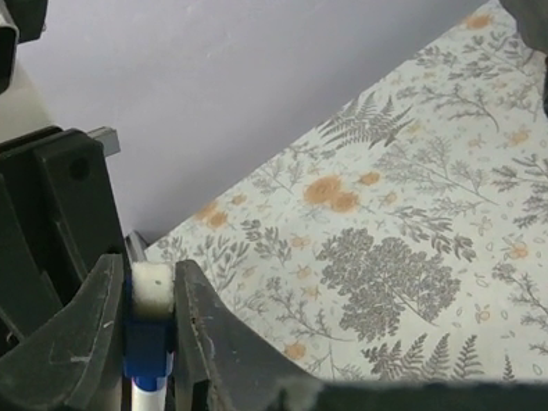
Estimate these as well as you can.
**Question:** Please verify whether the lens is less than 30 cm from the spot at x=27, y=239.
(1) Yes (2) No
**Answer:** 1

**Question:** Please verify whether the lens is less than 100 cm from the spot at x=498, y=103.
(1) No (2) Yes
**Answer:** 2

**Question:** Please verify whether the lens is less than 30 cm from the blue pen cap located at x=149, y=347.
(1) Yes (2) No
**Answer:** 1

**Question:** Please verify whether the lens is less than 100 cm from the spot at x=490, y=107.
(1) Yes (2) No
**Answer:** 1

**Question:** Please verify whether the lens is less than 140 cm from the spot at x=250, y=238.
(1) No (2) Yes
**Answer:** 2

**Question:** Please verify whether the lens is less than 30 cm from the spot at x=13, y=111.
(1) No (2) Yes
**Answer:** 2

